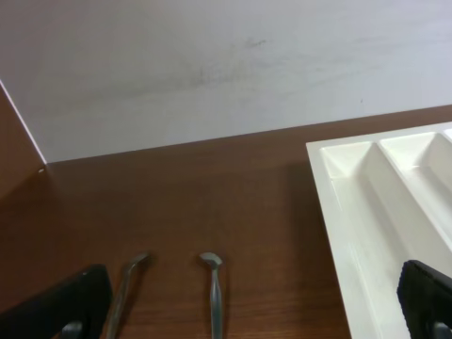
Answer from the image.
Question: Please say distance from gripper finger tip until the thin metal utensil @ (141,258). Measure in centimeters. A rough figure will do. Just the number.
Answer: 30

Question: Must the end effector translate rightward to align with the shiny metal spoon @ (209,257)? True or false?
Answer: false

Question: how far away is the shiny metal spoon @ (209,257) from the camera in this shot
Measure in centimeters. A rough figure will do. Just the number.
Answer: 34

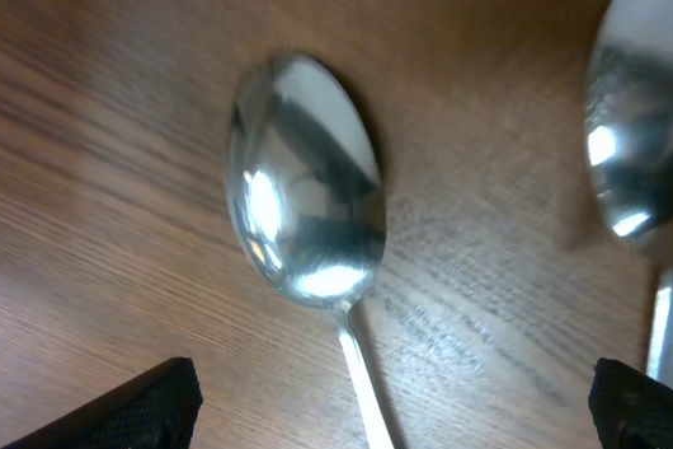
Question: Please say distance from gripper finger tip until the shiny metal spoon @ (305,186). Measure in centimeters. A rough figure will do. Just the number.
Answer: 5

